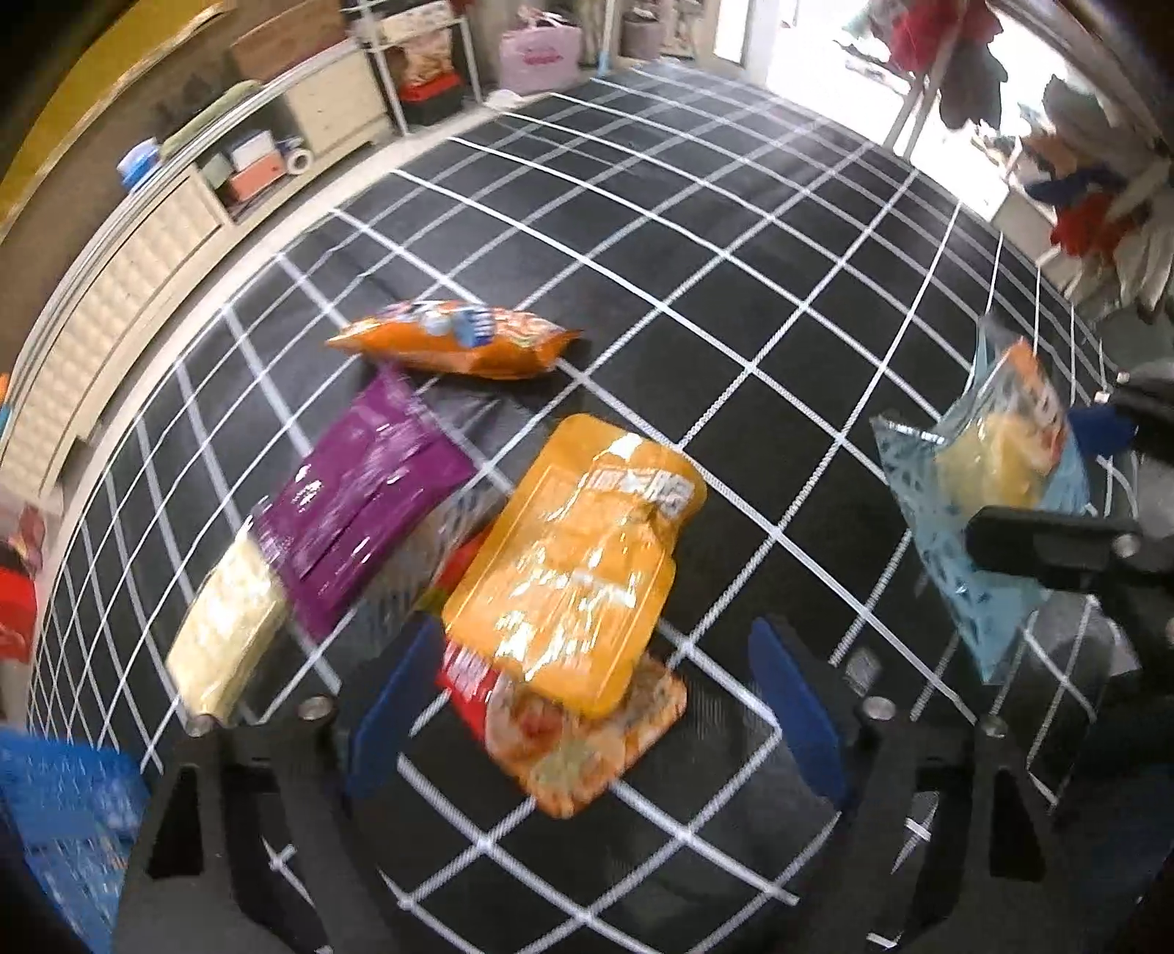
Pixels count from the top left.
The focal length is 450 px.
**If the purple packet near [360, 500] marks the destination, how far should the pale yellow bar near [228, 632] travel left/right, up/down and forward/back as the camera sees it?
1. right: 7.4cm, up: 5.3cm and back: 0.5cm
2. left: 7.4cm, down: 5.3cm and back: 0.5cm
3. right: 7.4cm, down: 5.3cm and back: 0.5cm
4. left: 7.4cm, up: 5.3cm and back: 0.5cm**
1

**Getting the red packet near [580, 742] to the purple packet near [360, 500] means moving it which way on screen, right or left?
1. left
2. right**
1

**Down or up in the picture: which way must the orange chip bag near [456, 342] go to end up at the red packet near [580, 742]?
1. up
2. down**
2

